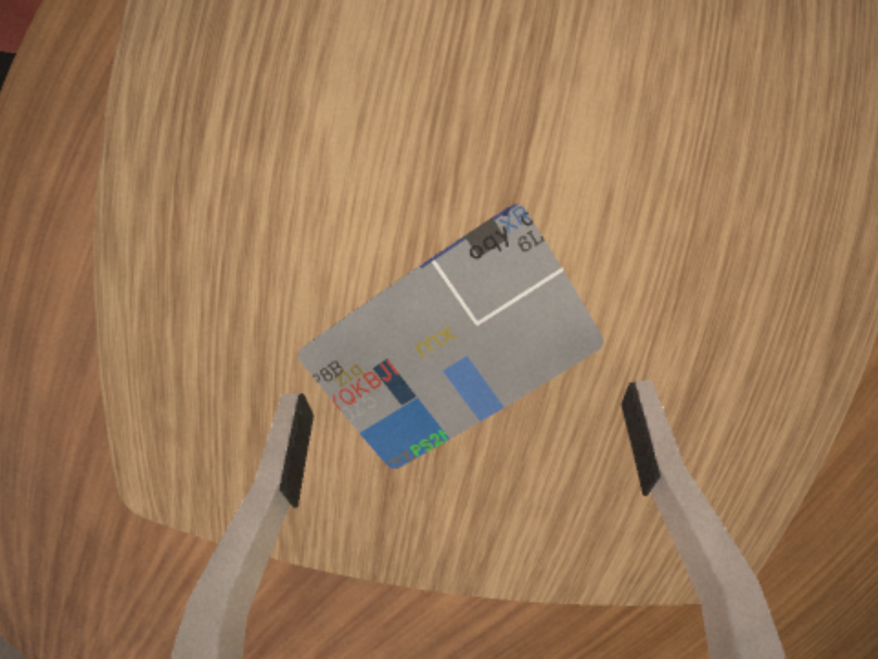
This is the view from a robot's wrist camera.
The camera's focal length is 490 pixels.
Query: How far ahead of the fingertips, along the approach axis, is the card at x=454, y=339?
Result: 0.9 in.
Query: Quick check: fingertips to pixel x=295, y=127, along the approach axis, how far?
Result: 2.2 in.
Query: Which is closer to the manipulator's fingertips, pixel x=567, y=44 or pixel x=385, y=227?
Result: Pixel x=385, y=227.
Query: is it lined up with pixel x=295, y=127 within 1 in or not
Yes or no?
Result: No.
